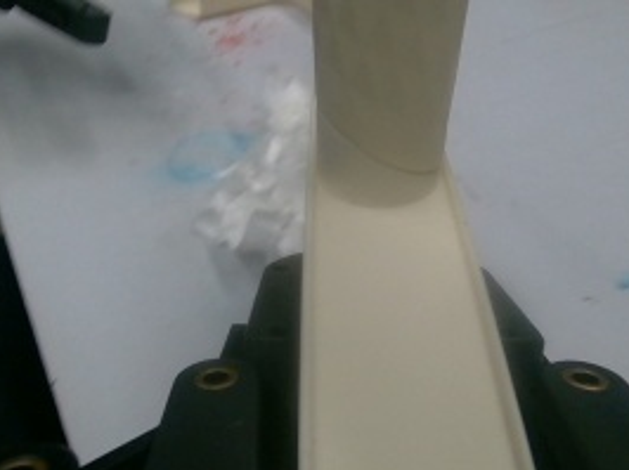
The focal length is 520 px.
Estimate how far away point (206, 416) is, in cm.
6.5
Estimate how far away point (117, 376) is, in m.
0.19
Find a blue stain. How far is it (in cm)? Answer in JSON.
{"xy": [206, 152], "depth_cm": 27.5}
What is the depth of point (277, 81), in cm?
32.3
